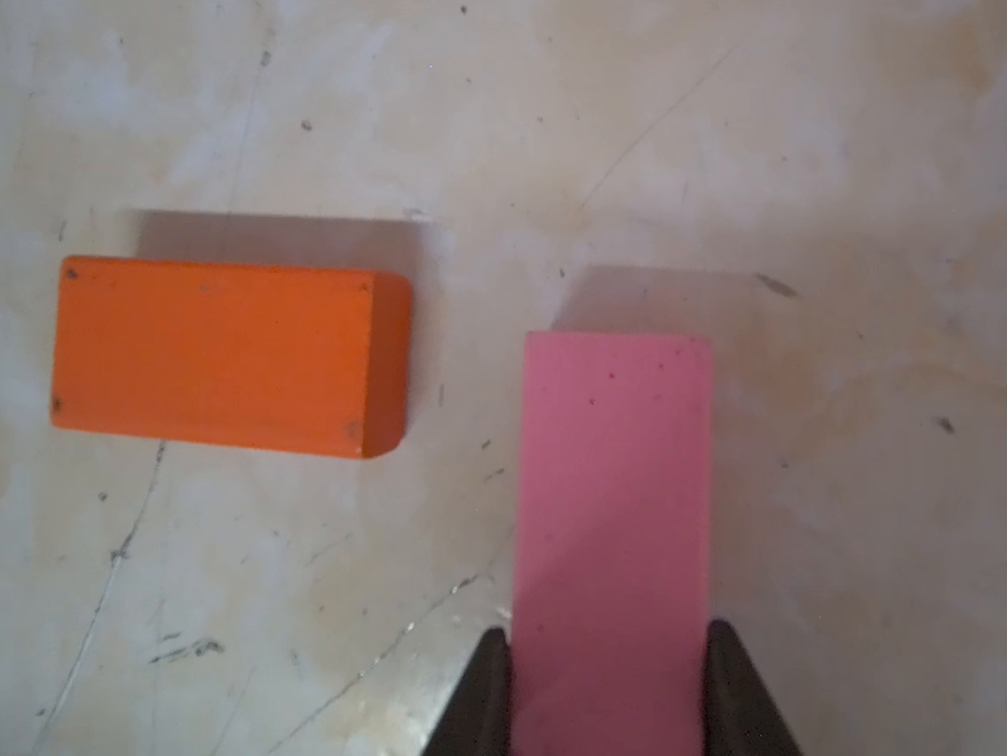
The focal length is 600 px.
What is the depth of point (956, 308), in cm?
9.9
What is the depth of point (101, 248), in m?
0.122
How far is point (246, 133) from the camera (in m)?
0.118
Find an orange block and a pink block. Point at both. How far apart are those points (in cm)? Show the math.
Orange block: pixel (253, 356), depth ≈ 10.0 cm
Pink block: pixel (614, 489), depth ≈ 8.7 cm
Gap across the image ≈ 6.2 cm
Depth gap = 10.0 − 8.7 = 1.3 cm
Straight-line distance = √(gap across the image² + depth gap²) = √(6.2² + 1.3²) = 6.3 cm
